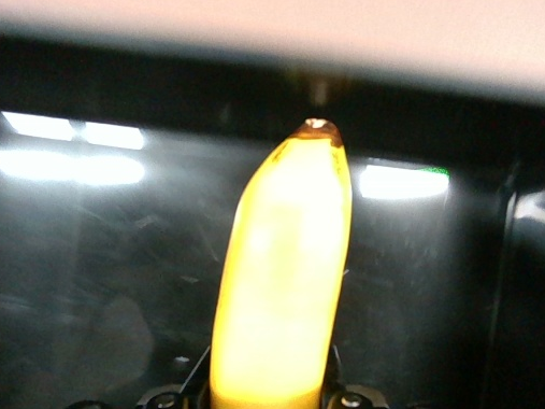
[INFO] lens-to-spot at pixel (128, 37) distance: 158 mm.
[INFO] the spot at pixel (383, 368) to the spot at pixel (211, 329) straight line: 85 mm.
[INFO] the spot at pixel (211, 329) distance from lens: 195 mm.
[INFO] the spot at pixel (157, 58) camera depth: 165 mm.
